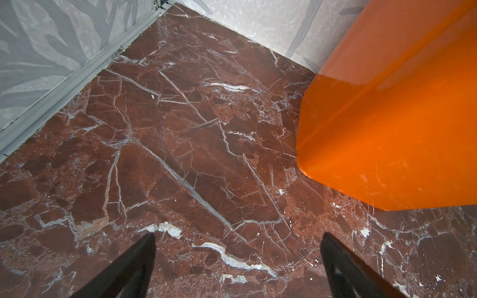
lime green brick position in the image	not visible
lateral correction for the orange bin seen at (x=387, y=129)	right
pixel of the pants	not in view
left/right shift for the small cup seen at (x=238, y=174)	not in this picture
